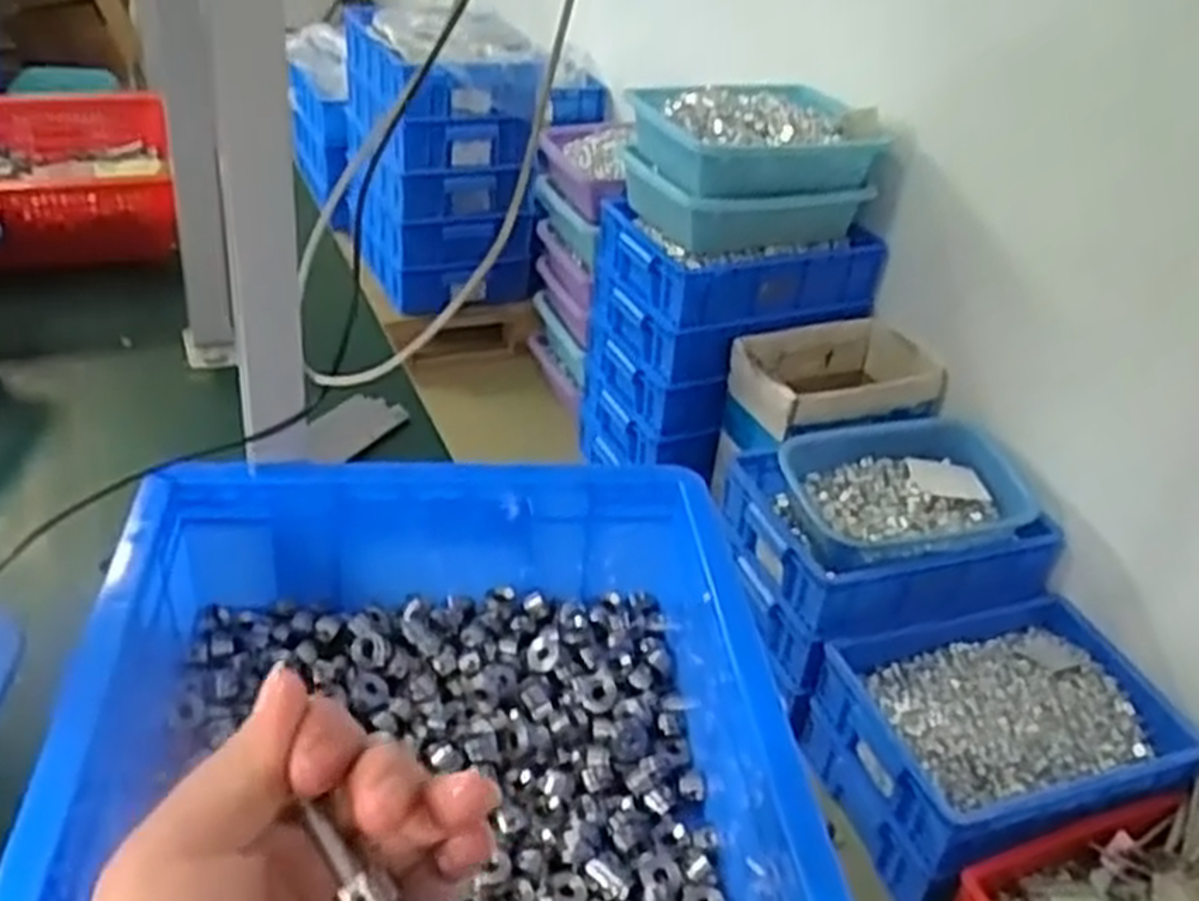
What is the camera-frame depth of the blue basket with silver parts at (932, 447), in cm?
166.3
